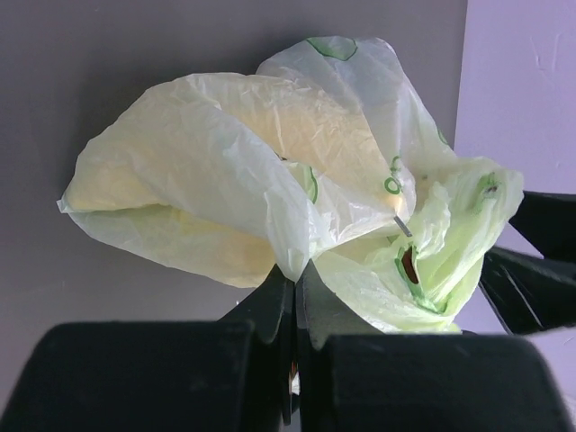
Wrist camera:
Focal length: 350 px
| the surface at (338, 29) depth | 33.6 cm. |
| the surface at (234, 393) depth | 3.2 cm. |
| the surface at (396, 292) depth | 17.0 cm. |
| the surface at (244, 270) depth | 15.9 cm. |
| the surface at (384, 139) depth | 20.7 cm. |
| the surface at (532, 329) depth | 25.2 cm. |
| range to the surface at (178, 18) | 21.1 cm. |
